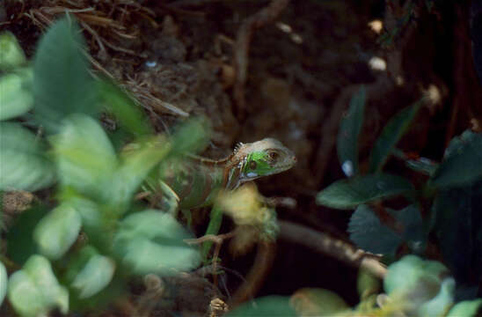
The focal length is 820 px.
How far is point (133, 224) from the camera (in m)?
0.396
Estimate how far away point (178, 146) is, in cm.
40.3
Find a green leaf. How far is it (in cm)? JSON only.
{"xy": [62, 76], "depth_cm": 39.7}
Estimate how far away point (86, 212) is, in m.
0.393
